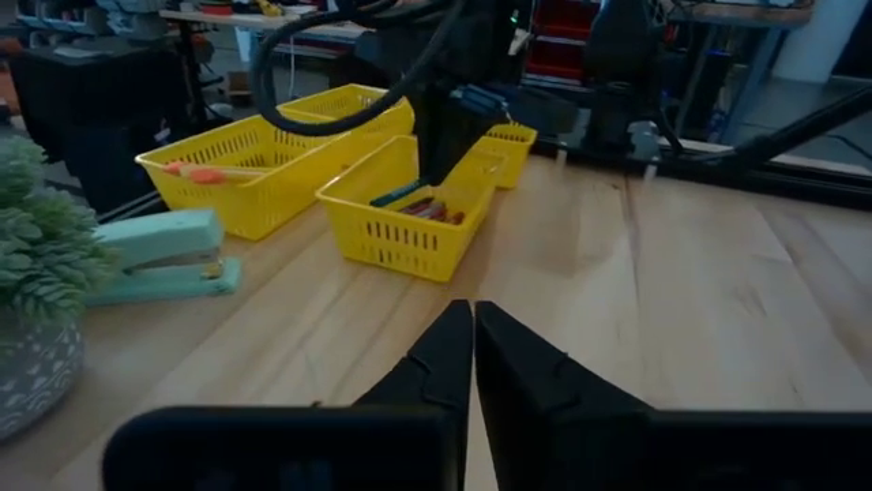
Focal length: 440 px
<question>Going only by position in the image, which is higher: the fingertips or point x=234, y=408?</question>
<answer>The fingertips are higher in the image.</answer>
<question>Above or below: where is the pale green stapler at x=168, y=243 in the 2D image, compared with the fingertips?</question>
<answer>The pale green stapler at x=168, y=243 appears above the fingertips in the 2D image.</answer>
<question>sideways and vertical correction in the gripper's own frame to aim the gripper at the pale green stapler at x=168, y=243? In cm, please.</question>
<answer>Move 18.0cm left and 3.4cm down.</answer>
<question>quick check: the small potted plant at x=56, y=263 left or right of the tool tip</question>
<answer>For the small potted plant at x=56, y=263, it's left.</answer>
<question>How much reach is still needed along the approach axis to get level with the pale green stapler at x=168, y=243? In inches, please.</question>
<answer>Roughly 6.4in ahead of the tips.</answer>
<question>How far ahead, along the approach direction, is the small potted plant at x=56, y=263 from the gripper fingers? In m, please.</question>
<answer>Still 0.073m.</answer>
